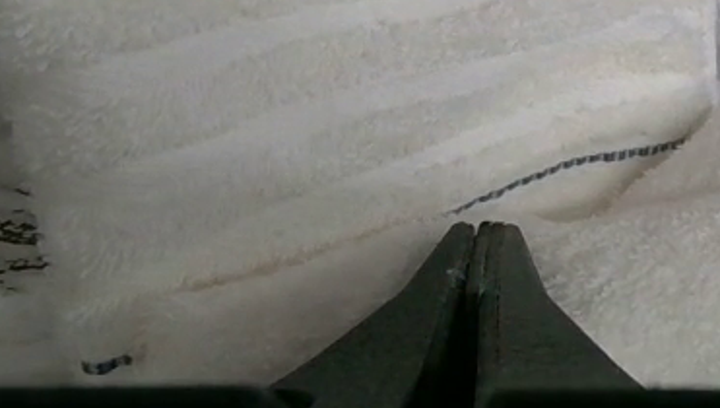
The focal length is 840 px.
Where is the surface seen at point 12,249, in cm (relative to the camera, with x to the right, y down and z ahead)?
(-5.2, 0.7, 14.2)

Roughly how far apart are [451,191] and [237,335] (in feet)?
0.151

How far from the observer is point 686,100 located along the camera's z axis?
7.10 inches

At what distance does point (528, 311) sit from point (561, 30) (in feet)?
0.272

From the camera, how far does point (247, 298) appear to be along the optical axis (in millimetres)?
143

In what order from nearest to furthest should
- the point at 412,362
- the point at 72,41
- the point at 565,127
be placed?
1. the point at 412,362
2. the point at 72,41
3. the point at 565,127

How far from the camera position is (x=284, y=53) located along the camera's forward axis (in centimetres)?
14.4

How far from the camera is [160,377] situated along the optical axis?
0.139m

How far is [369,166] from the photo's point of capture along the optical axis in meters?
0.152

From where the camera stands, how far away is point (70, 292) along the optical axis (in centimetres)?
13.8

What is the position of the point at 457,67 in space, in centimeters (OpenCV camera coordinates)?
(1.8, -2.6, 15.6)

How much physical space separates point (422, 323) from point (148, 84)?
63 millimetres

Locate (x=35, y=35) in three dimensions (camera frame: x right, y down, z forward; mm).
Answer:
(-46, -24, 129)

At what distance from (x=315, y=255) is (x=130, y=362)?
0.032m

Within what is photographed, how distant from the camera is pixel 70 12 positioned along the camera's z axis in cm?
13.0

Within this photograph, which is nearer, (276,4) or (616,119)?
(276,4)

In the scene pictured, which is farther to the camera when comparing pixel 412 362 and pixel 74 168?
pixel 74 168

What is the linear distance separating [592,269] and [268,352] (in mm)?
56

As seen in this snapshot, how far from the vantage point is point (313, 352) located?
14.5 centimetres

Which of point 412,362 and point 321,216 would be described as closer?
point 412,362

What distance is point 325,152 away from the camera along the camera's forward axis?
5.84 inches

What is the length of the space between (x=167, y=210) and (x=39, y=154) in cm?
2.0

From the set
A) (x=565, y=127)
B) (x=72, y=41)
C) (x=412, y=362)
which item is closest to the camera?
(x=412, y=362)
